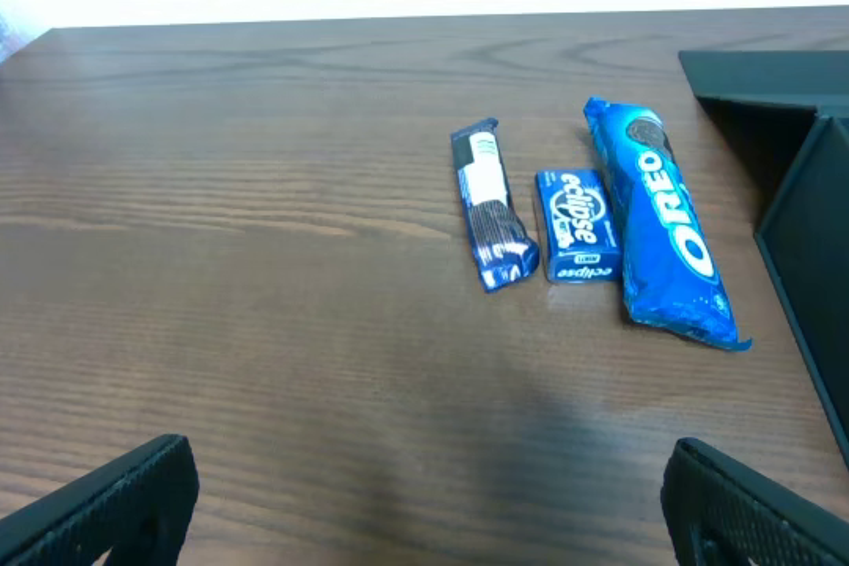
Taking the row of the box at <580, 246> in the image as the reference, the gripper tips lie below it.
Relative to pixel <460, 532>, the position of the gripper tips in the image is higher.
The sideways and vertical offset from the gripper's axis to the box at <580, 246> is 8 cm right and 3 cm down.
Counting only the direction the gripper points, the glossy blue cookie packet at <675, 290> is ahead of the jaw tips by 14 cm.
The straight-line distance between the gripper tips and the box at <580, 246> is 20 cm.
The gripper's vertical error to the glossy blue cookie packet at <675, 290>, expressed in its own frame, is 3 cm down.
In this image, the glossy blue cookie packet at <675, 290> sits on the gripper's right.
